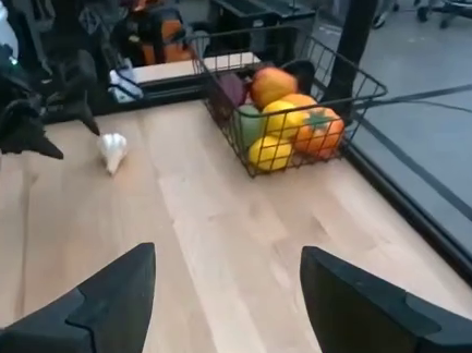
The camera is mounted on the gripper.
required lateral move for the lemon near (269, 151) - Right
